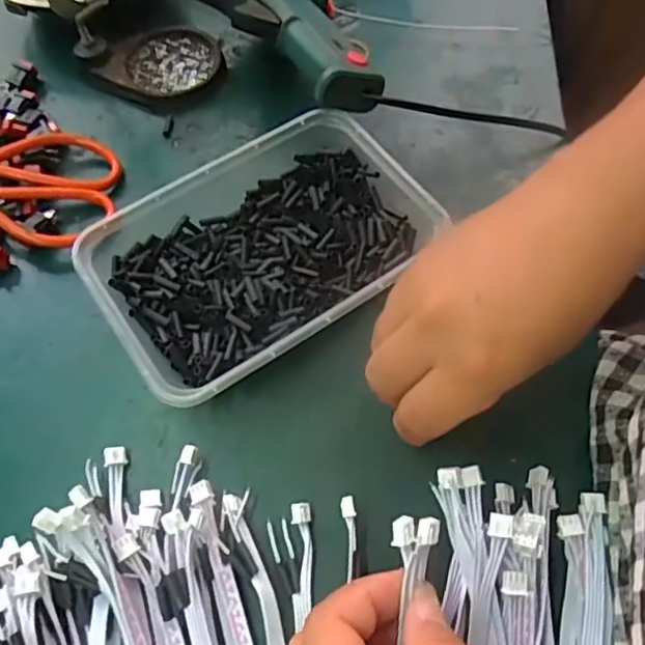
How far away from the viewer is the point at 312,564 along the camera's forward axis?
26.9cm

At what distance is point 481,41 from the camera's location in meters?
0.42

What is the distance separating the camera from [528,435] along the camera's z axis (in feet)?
0.95

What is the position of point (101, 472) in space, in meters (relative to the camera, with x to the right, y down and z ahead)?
(-0.102, 0.069, 0.287)

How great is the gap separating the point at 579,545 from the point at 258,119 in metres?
0.30

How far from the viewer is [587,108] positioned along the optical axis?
32.47 inches

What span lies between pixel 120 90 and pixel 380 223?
0.20m

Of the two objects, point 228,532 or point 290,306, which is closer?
point 228,532

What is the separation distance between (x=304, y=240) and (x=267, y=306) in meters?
0.05

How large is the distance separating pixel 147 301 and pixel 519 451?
0.19m

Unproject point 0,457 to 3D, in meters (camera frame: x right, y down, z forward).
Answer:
(-0.154, 0.065, 0.299)

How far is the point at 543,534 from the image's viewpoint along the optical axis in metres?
0.24

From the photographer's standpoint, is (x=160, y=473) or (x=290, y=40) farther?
(x=290, y=40)

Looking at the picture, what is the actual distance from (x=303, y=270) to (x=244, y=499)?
0.12m

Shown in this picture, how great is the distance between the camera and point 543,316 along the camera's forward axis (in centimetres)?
22.7

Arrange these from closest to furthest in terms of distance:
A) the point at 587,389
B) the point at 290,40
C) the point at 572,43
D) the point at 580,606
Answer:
the point at 580,606 → the point at 587,389 → the point at 290,40 → the point at 572,43

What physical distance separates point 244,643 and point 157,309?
157 millimetres

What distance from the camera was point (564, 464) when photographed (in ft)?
0.94

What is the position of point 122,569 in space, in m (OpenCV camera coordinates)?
(-0.081, 0.101, 0.255)

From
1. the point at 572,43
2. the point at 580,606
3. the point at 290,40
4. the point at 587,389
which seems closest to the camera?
the point at 580,606

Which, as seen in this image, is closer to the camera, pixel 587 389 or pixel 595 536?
pixel 595 536

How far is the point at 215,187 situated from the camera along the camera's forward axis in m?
0.34

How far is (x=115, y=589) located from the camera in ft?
0.81
